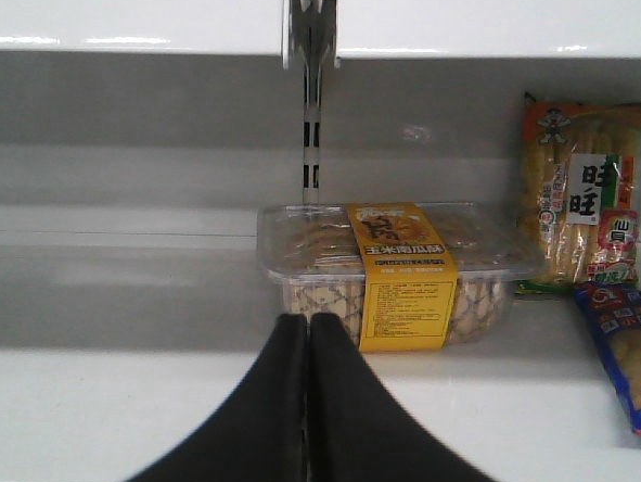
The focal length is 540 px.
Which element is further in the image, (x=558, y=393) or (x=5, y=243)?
(x=5, y=243)

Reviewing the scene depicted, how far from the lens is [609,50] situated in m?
0.196

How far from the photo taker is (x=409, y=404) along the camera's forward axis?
417 mm

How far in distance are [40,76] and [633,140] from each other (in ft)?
2.041

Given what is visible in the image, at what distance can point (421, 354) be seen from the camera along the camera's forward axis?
0.472 m

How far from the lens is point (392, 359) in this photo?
465 millimetres

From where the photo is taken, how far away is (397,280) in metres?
0.419

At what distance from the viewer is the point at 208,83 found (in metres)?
0.569

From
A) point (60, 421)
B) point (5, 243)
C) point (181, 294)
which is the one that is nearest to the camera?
point (60, 421)

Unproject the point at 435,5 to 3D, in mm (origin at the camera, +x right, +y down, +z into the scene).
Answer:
(42, -85, 193)

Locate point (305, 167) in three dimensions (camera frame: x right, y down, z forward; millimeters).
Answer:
(-17, -84, 610)

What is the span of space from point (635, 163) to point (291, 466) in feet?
1.929

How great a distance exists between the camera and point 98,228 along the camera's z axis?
64.0 centimetres

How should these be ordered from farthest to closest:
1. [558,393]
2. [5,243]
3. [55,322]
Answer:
[5,243] > [55,322] > [558,393]

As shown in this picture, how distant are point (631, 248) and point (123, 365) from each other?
0.498 metres

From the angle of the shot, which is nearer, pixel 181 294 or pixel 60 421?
pixel 60 421

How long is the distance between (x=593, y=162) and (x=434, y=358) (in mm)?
265

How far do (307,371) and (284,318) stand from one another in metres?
0.020

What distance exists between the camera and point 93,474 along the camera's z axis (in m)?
0.352

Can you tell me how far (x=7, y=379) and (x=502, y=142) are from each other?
53.1cm

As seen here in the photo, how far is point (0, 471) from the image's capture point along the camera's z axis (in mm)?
352

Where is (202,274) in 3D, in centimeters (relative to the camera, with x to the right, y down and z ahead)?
(-13.1, 3.7, 59.4)
